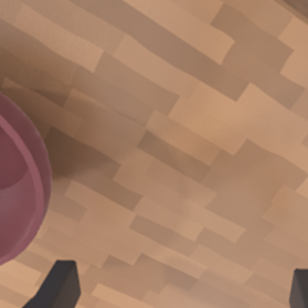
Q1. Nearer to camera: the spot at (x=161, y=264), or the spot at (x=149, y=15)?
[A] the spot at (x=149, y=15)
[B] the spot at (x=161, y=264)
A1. A

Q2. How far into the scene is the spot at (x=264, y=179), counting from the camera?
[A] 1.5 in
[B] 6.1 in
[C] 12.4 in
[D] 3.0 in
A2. B

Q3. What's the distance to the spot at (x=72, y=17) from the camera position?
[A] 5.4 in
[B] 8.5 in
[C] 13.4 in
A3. A

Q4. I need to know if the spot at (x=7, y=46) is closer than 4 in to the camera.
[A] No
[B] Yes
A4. A

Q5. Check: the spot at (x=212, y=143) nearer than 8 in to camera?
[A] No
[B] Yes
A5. B

